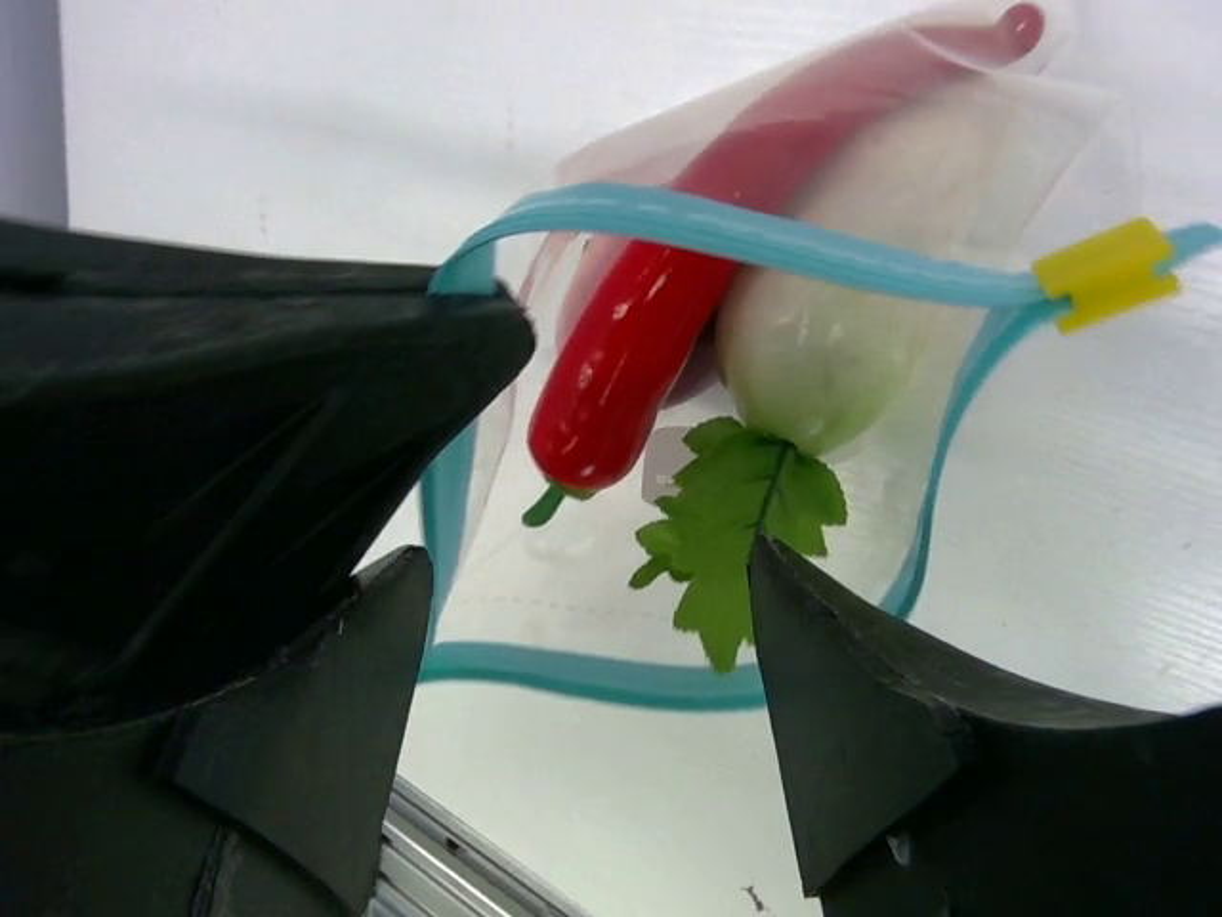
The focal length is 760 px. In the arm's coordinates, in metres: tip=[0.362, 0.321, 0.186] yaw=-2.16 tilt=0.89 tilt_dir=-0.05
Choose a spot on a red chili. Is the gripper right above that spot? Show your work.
Red chili: pixel (652, 297)
Where the gripper would land: (679, 523)
Error right in the image ≈ 0.002 m
Error up in the image ≈ 0.052 m
Image right, in the arm's axes = (cos(yaw), sin(yaw)) = (cos(-2.16), sin(-2.16)) = (-0.556, -0.831)
Image up, in the arm's axes = (-sin(yaw), cos(yaw)) = (0.831, -0.556)
Move = error right × image right + error up × image up = 0.002 × (-0.556, -0.831) + 0.052 × (0.831, -0.556) = (0.042, -0.031) m
New position = tip + move = (0.362, 0.321) + (0.042, -0.031) = (0.404, 0.290) m
Distance to move = √(0.042² + (-0.031)²) = 0.052 m
Lined up (within 0.02 m)? 0.052 ≥ 0.02, so no
